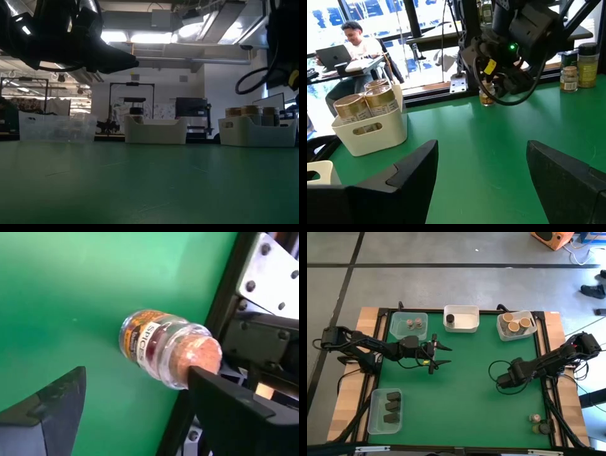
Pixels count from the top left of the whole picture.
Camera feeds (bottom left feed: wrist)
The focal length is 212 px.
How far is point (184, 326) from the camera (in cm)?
11.3
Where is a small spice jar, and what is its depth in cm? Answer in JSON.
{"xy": [162, 345], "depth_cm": 11.2}
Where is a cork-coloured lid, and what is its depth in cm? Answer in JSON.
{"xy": [199, 356], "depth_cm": 10.3}
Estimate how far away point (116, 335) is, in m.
0.150
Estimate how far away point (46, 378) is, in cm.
13.8
